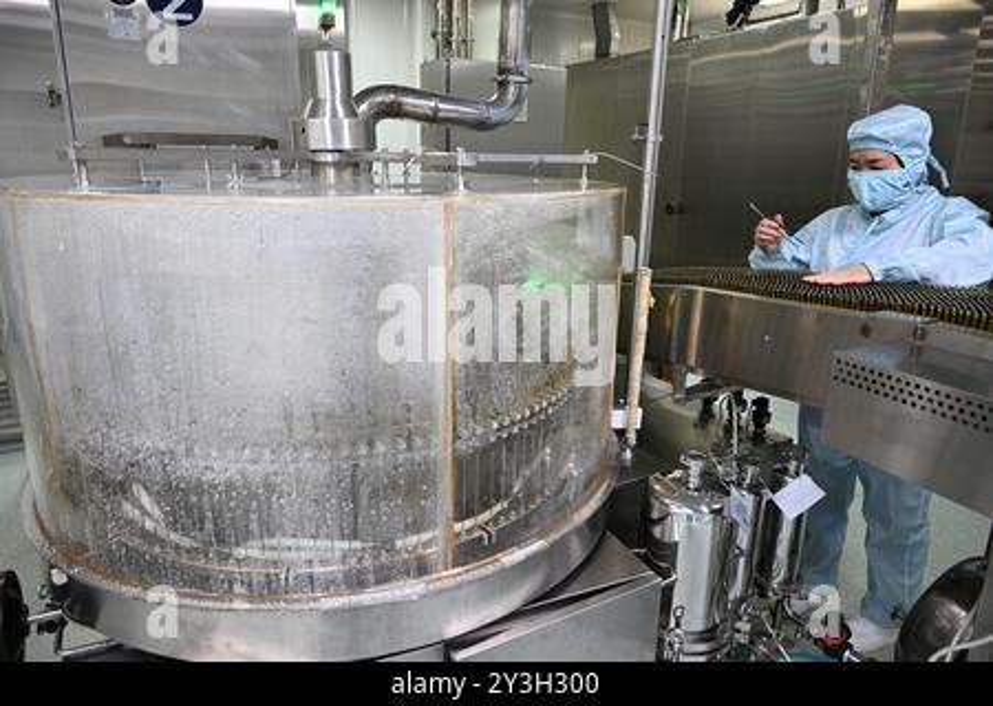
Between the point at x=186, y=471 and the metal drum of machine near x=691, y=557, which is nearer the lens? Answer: the point at x=186, y=471
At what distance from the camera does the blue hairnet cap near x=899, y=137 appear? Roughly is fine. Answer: 2.2 m
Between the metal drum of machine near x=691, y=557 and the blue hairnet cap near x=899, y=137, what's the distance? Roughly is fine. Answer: 1.2 m
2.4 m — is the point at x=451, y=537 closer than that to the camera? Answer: yes
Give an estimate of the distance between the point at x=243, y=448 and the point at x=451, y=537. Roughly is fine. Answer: 0.4 m
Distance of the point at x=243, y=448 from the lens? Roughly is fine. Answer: 1.6 m
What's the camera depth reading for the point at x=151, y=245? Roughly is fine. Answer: 1.5 m
